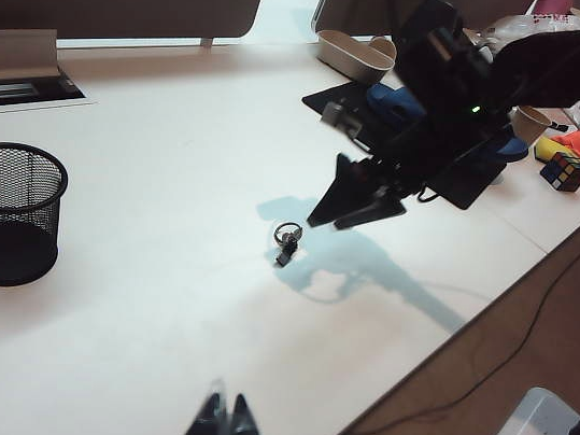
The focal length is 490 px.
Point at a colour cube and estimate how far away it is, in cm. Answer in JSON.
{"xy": [566, 168], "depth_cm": 100.1}
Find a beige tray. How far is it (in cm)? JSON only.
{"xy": [356, 53], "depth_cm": 115.5}
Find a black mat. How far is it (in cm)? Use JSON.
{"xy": [456, 179], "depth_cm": 88.7}
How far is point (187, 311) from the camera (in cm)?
48.7
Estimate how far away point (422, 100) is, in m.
0.481
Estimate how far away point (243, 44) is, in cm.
105.5
